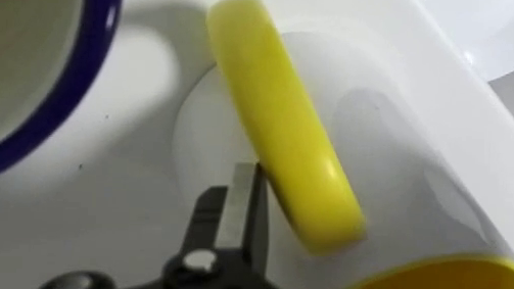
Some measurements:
1. What's the distance to the yellow handle from the camera position (m)? No need to be exact.
Approx. 0.16 meters.
